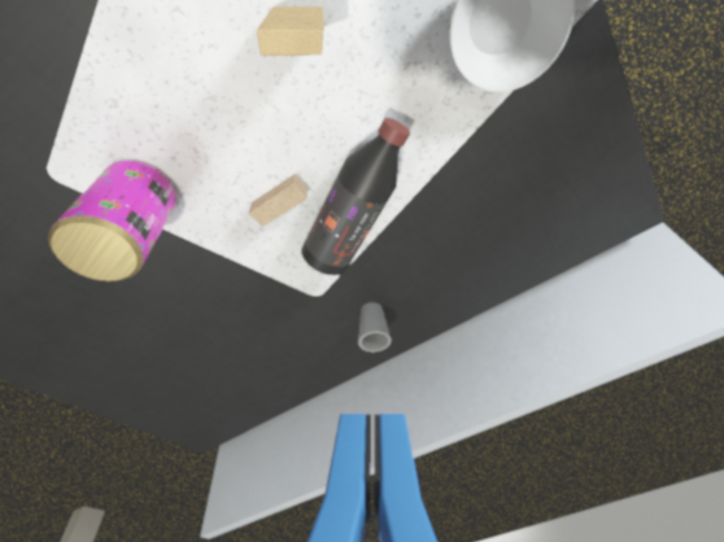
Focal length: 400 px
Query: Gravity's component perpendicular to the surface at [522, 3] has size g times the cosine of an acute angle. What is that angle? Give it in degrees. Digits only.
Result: 0
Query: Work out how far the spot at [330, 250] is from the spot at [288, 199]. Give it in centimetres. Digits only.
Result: 7.2
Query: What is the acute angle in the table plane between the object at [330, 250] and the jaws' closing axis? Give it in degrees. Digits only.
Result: 63
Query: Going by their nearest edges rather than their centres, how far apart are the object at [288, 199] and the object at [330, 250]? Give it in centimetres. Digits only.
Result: 1.8
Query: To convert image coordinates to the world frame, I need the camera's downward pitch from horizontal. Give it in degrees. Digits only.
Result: 48
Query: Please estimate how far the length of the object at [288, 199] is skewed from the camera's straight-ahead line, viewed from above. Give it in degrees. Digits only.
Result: 60
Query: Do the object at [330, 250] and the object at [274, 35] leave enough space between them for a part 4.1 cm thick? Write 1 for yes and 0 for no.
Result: 1
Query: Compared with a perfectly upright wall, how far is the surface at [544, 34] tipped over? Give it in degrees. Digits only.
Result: 47
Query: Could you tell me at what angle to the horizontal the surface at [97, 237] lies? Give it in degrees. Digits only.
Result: 0
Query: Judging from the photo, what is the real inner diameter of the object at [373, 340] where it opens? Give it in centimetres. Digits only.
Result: 3.7
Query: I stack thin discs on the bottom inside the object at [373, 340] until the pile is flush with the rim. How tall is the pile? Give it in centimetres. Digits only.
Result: 5.6
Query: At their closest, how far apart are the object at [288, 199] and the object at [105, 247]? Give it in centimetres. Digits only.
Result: 8.0
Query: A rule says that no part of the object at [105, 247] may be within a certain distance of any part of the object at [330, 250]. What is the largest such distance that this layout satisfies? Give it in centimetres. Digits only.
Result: 14.5
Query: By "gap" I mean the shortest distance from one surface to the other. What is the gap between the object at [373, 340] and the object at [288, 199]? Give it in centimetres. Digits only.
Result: 19.8
